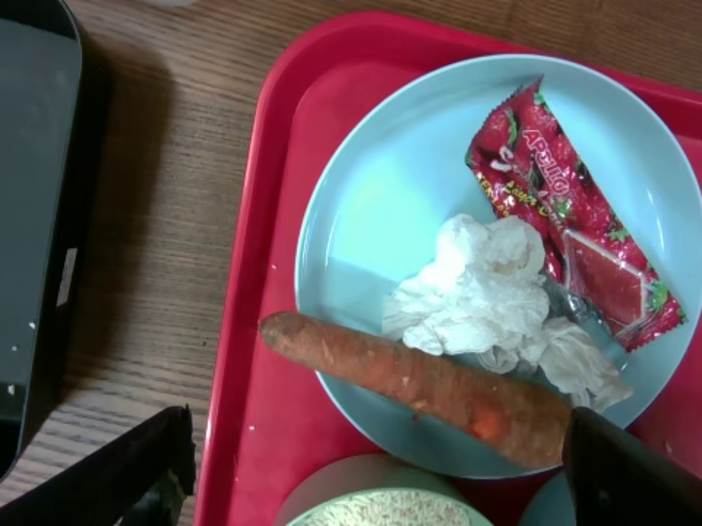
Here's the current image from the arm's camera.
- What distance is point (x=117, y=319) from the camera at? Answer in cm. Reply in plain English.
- That's 21.4 centimeters.
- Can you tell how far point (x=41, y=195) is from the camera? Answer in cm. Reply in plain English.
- That's 20.1 centimeters.
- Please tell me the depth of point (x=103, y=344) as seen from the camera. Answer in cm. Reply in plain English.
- The camera is 21.5 centimeters from point (x=103, y=344).
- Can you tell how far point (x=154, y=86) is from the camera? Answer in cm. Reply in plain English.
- About 20.0 centimeters.
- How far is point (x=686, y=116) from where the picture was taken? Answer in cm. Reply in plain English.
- The camera is 20.3 centimeters from point (x=686, y=116).
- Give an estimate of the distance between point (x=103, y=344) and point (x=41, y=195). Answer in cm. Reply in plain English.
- My estimate is 6.7 centimeters.
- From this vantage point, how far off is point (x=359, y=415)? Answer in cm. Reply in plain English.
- Roughly 20.6 centimeters.
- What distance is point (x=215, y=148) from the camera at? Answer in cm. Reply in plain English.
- About 20.5 centimeters from the camera.
